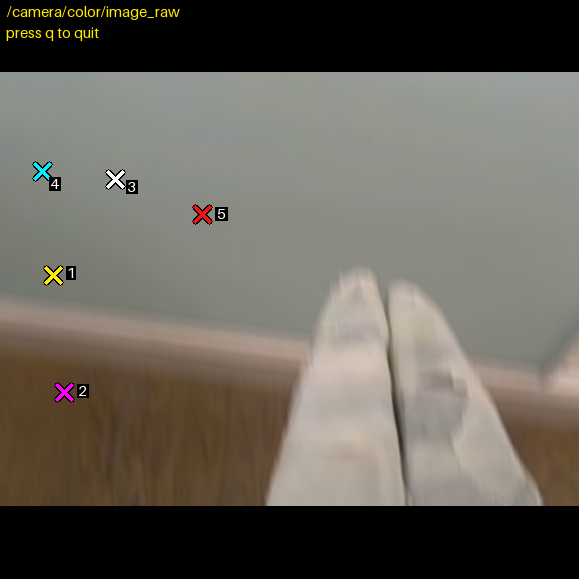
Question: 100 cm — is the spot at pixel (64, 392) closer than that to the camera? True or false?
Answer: True

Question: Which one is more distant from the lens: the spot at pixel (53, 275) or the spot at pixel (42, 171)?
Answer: The spot at pixel (53, 275)

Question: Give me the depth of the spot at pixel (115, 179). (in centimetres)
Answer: 54.9 cm

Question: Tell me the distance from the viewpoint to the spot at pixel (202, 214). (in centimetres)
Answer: 57.2 cm

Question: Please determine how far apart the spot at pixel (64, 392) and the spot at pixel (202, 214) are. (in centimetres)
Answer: 28.8 cm

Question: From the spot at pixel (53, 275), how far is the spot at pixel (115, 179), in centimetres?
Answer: 18.9 cm

